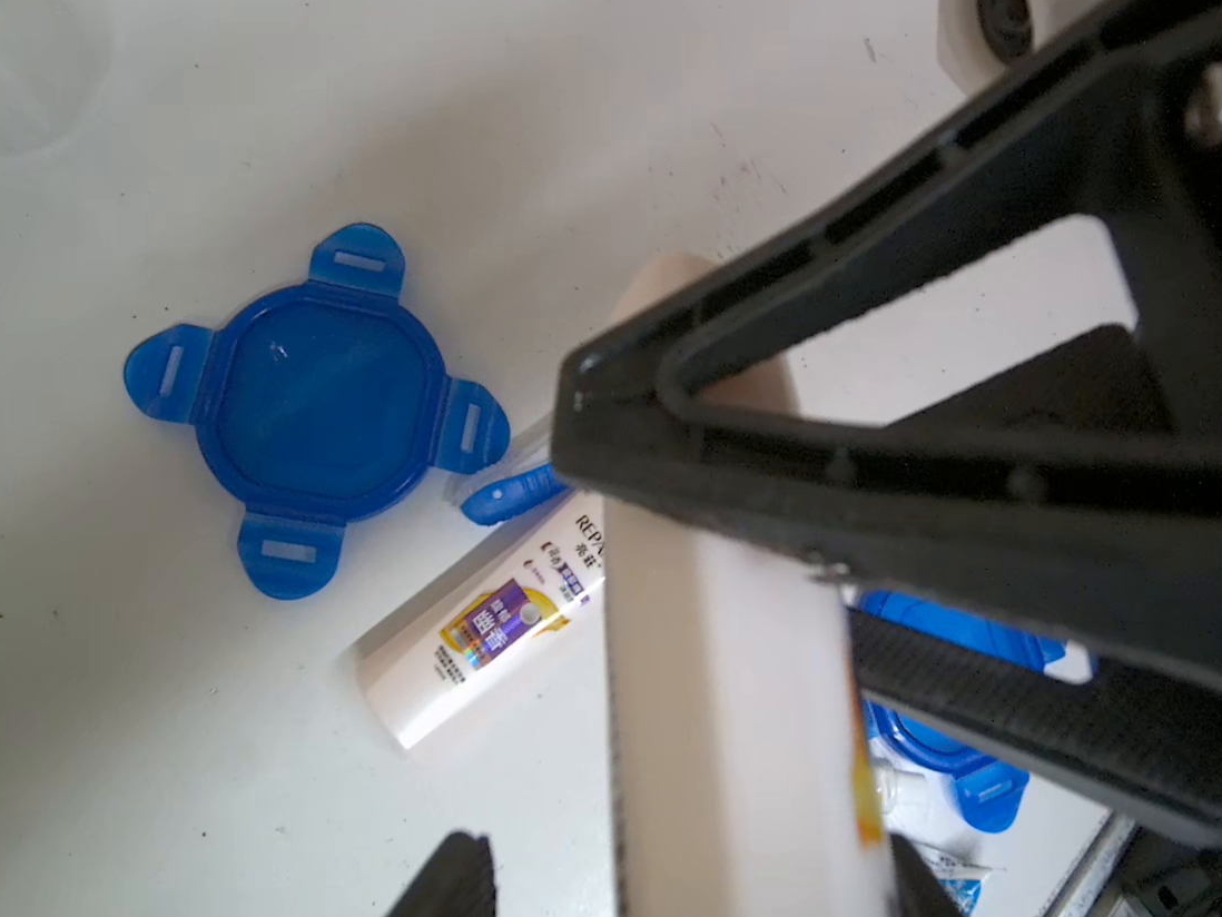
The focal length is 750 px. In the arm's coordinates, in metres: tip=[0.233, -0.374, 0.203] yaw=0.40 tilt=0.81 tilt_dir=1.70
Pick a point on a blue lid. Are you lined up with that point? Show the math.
Blue lid: at (322, 403)
Spot straight below the gripper: (536, 761)
Error right in the picture: about -0.084 m
Error up in the picture: about 0.115 m
Picture right, in the arm's axes = (cos(yaw), sin(yaw)) = (cos(0.40), sin(0.40)) = (0.921, 0.389)
Picture up, in the arm's axes = (-sin(yaw), cos(yaw)) = (-0.389, 0.921)
Move = error right * picture right + error up * picture up = -0.084 * (0.921, 0.389) + 0.115 * (-0.389, 0.921) = (-0.122, 0.073) m
New position = tip + move = (0.233, -0.374) + (-0.122, 0.073) = (0.111, -0.301) m
Distance to move = sqrt((-0.122)^2 + 0.073^2) = 0.142 m
Lined up (within 0.02 m)? 0.142 >= 0.02, so no
